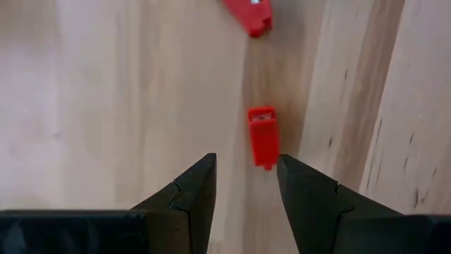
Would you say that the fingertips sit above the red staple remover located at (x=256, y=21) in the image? No.
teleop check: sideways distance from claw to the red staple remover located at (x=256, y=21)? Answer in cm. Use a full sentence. To line the gripper up with the red staple remover located at (x=256, y=21), it needs to move 0.6 centimetres to the right.
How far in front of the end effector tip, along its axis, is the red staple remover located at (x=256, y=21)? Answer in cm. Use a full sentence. The red staple remover located at (x=256, y=21) lies ahead of the gripper tips, along the gripper axis, by 4.3 centimetres.
